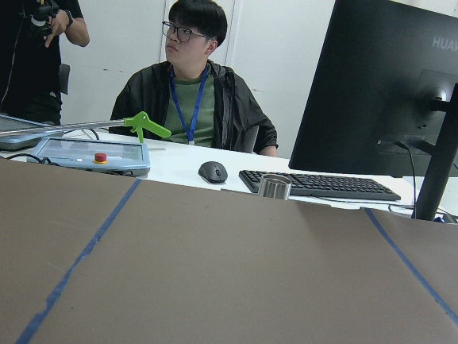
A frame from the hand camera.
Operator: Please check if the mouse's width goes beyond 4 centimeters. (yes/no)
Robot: Yes.
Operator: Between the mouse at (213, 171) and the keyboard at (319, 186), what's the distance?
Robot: Roughly 29.5 centimeters.
